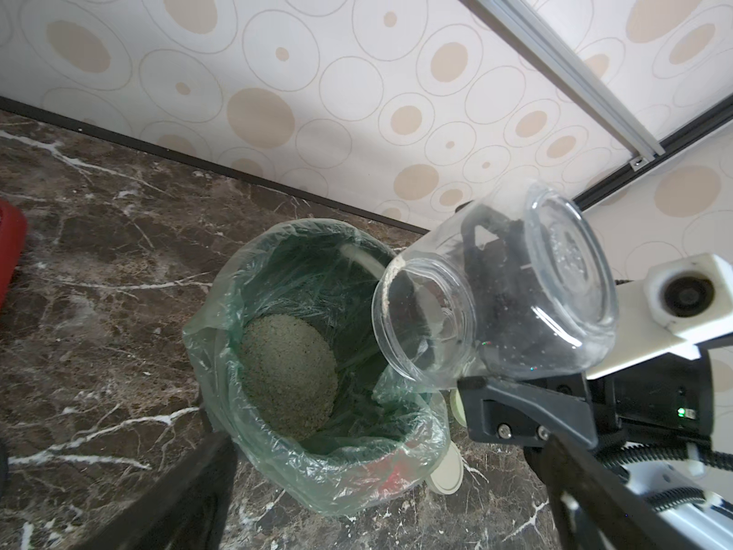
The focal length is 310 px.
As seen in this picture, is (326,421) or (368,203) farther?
(368,203)

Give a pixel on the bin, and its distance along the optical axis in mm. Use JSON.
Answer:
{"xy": [217, 332], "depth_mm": 215}

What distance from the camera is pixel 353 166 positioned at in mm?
635

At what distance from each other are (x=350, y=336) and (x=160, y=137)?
44.4 cm

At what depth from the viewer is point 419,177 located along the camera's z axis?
0.683m

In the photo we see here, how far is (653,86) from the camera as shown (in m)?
0.532

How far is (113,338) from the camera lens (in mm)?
390

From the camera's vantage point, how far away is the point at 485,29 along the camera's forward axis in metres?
0.438

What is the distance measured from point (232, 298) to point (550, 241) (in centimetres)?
20.1

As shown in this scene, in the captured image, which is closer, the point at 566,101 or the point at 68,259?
the point at 68,259

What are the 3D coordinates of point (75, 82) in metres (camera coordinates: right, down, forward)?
(-0.399, -0.249, 0.454)

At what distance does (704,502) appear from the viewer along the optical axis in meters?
0.228

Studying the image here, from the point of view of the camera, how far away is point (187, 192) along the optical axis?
0.513m

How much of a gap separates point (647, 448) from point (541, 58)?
0.488 meters

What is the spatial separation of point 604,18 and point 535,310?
22.60 inches

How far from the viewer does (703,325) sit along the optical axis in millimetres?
132

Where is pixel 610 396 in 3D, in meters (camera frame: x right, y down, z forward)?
(0.182, 0.085, 0.215)

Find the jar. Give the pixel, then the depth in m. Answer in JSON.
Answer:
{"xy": [495, 290], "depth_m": 0.114}

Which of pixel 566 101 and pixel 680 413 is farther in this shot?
pixel 566 101
